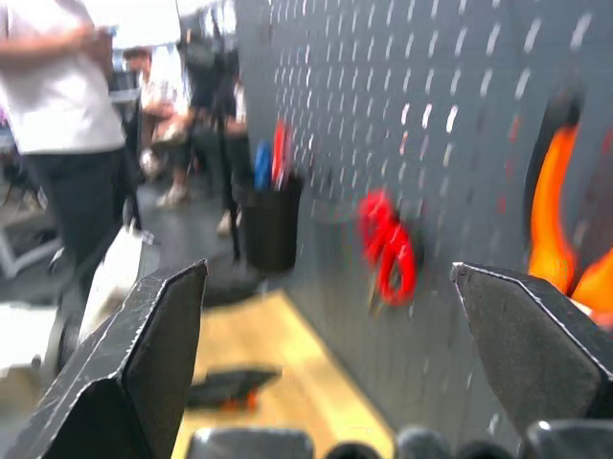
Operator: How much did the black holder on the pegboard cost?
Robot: I can't tell what the holder cost from this photo.
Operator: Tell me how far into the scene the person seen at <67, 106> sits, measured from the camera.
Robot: about 102.4 cm
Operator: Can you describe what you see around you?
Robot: My gripper is in front of a dark grey pegboard with tools and a black holder on it, above a light wooden surface. A dark object with an orange part lies on the wood. The background is blurry, with someone standing in a white top and dark trousers and others further back.
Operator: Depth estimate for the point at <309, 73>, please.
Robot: about 42.7 cm
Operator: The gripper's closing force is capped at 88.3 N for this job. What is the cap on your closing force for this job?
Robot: My closing force is capped at 88.3 N for this job.
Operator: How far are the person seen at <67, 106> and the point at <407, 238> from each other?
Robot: about 107.8 cm
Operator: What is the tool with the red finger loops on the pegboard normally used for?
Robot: It looks like a pair of scissors, which are normally used for cutting things like paper or tape.
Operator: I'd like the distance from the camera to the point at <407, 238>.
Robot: about 31.4 cm
